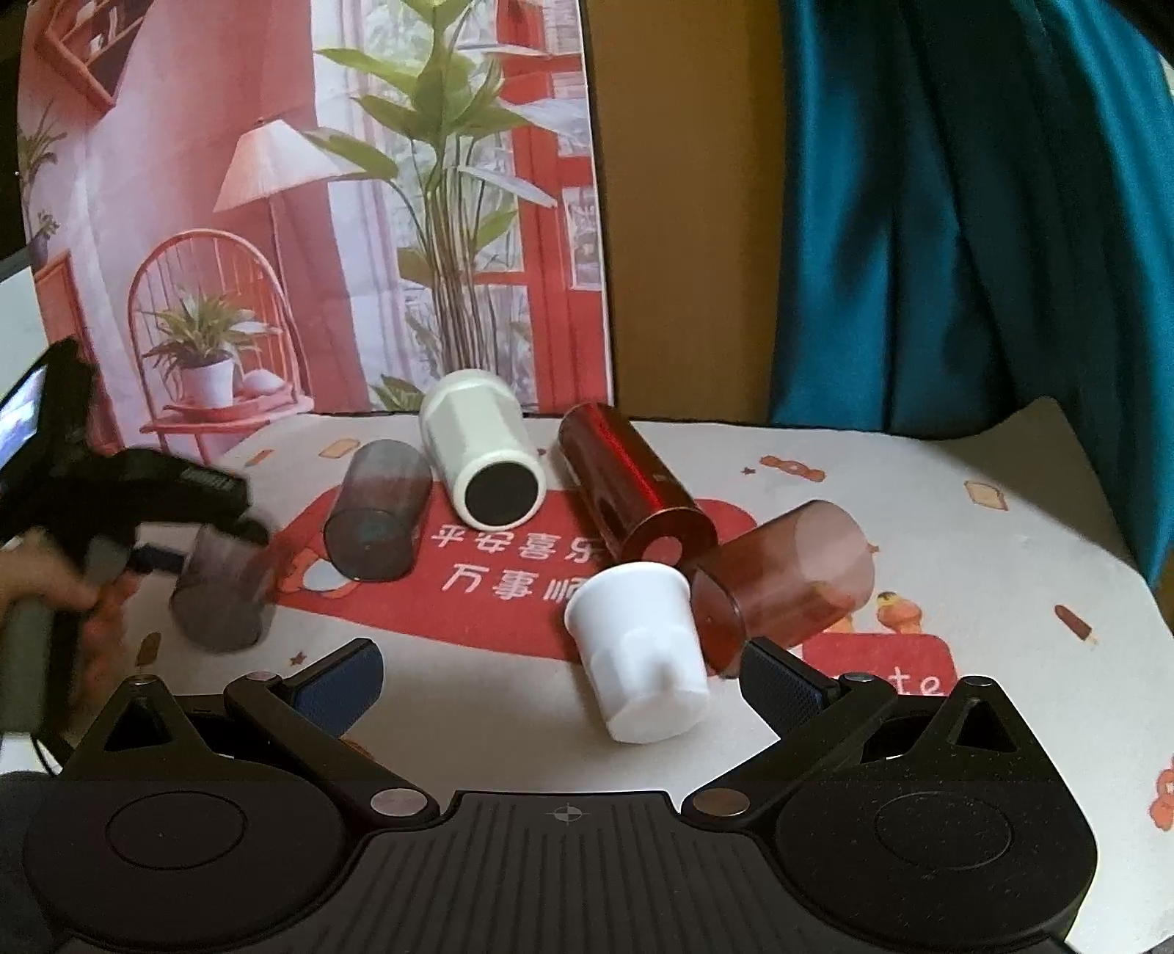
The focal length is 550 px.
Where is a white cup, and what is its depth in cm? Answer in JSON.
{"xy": [639, 654], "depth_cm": 22.3}
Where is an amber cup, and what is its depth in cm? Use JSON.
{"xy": [786, 580], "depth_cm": 24.6}
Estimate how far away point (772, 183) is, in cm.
42.5
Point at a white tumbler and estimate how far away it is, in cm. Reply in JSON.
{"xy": [481, 456], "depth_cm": 36.1}
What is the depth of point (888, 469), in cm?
42.3
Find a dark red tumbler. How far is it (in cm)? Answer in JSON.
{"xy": [632, 485], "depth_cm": 33.9}
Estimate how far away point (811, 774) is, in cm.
6.2
